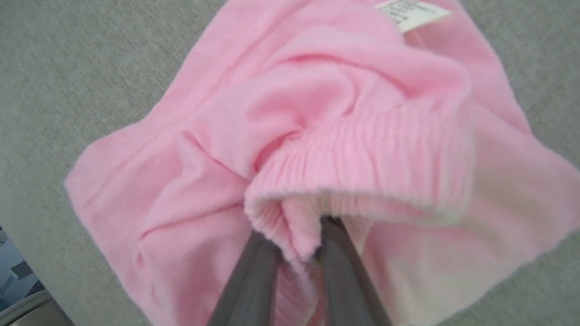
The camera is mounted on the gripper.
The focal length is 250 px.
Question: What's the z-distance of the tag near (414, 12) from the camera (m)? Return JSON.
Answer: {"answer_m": 0.084}

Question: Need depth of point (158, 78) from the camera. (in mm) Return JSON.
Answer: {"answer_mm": 111}

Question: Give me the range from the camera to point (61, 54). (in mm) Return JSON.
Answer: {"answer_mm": 119}

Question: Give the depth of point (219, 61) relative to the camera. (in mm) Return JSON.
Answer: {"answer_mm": 101}

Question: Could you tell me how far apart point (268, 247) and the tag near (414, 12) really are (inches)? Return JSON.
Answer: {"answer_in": 3.7}

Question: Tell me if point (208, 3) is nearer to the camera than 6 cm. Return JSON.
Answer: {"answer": false}

